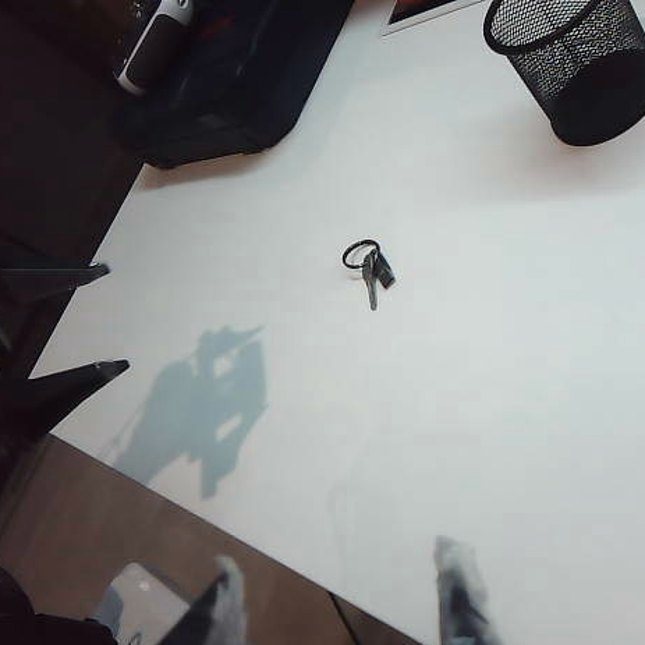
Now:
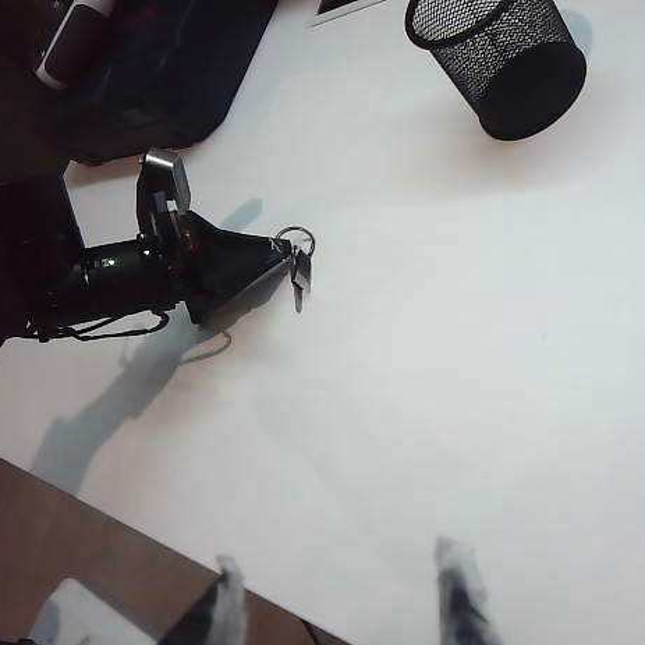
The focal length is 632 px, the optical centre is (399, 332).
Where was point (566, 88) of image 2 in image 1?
[642, 96]
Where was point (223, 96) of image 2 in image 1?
[294, 103]
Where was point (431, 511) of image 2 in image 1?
[494, 511]
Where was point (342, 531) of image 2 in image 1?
[403, 527]
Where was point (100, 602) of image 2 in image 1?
[162, 586]
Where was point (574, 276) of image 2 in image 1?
out of view
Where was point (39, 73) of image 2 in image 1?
[121, 79]
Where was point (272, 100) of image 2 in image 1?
[341, 108]
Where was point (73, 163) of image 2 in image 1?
[146, 167]
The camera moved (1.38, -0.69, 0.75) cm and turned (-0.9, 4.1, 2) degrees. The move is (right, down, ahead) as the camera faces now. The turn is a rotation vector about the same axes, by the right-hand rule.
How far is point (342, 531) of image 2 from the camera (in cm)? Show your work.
In image 1: (403, 527)
Lens distortion: small
Without the rotation = (403, 527) rotated by (0.9, -4.1, -2) degrees = (364, 517)
Disparity in x = 364 − 342 = 22 px
Pixels from centre = 364 − 399 = -35 px
Depth = (focal length × move right − pixels from centre × move ahead) / disparity = (632 × 1.38 − (-35) × 0.75) / 22 = (872.16 − (-26.25)) / 22 = 898.41 / 22 = 40.8 cm
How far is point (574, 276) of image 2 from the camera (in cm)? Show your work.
In image 1: out of view, so can't triangulate
Depth by eye ≈ 38.2 cm
